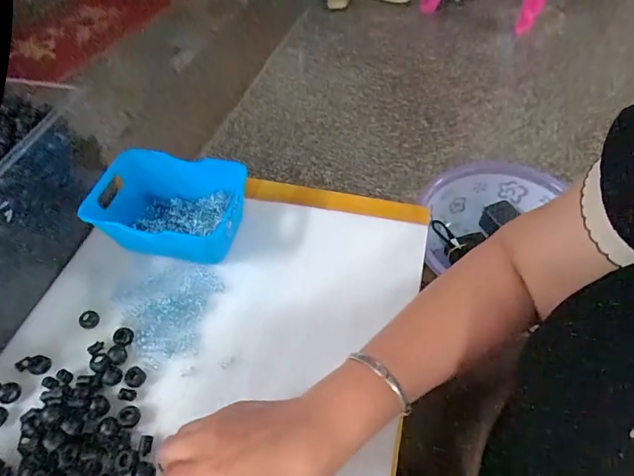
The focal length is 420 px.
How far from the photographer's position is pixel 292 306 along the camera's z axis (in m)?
0.418

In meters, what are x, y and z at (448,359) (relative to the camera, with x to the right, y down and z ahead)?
(0.101, 0.093, 0.319)

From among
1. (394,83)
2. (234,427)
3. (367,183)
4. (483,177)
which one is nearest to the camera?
(234,427)

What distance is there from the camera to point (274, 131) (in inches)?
48.15

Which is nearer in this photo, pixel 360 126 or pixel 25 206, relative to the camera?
pixel 25 206

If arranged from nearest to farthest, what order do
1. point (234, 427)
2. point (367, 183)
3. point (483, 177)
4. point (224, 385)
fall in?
point (234, 427)
point (224, 385)
point (483, 177)
point (367, 183)

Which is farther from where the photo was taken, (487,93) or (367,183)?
(487,93)

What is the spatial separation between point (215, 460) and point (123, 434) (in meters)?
0.122

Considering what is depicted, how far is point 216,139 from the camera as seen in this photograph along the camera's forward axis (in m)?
1.267

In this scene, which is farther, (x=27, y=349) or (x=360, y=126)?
(x=360, y=126)

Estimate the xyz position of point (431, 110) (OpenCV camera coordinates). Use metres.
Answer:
(0.377, -0.418, 1.368)

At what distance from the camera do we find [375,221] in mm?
465

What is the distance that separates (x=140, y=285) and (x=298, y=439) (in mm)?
248

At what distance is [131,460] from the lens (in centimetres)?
32.8

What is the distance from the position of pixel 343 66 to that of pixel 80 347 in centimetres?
118.1

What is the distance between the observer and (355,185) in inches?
45.25

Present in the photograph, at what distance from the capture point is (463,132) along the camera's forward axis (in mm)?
1252

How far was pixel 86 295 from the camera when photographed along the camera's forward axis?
1.398 ft

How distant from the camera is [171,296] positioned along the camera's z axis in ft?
1.366

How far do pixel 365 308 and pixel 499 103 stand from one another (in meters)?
1.276

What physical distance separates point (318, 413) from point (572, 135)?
1.390m

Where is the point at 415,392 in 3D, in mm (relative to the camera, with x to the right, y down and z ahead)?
(74, 115, 311)

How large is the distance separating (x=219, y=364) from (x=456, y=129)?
1.111m
